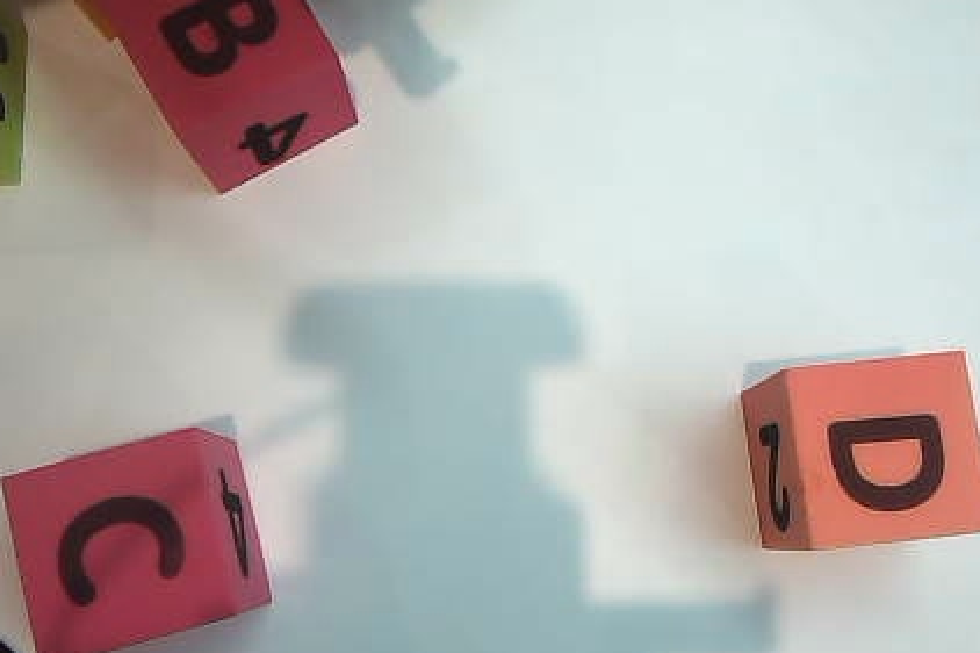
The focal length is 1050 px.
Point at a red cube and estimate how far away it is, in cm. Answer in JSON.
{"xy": [233, 56], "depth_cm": 30.0}
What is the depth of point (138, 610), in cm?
27.3
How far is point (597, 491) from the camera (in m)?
0.334
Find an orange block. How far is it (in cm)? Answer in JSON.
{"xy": [862, 447], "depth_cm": 28.9}
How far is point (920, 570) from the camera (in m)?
0.335
